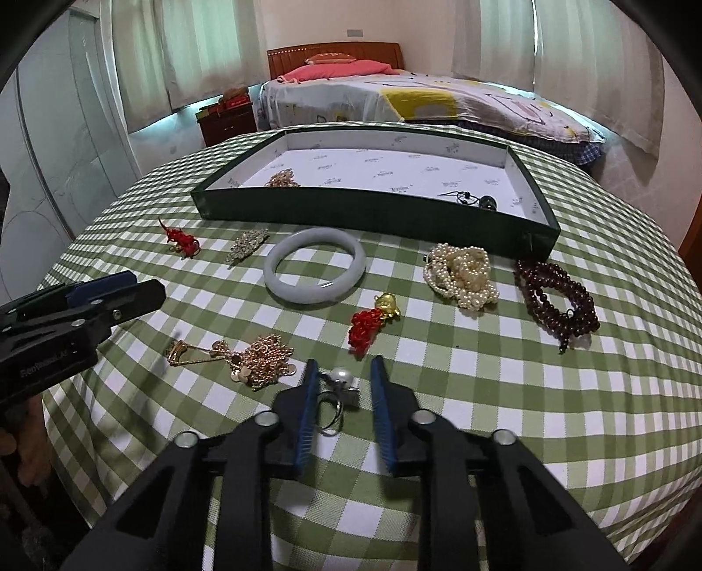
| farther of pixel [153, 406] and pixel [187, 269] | pixel [187, 269] |
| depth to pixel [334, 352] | 13.8 centimeters |
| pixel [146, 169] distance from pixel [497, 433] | 292.2 centimeters |
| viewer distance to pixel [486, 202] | 19.8 centimeters |
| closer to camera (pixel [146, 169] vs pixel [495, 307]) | pixel [495, 307] |
